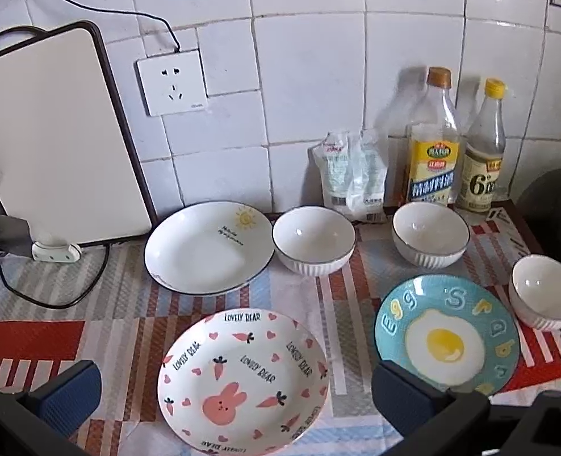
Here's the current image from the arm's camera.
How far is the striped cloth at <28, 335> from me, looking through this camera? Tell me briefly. Roughly 55.2 cm.
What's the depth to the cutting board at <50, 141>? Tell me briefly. 57.1 cm from the camera.
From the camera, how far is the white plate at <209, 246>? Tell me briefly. Around 66.9 cm.
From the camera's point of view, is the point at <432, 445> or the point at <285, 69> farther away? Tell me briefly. That would be the point at <285, 69>.
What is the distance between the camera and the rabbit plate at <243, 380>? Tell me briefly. Looks like 48.7 cm.
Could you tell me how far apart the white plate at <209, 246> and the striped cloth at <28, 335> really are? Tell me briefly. Roughly 32.4 cm in a straight line.
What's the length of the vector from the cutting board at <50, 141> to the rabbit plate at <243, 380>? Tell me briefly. About 45.0 cm, straight-line.
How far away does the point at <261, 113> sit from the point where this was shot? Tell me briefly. Depth: 61.3 cm.
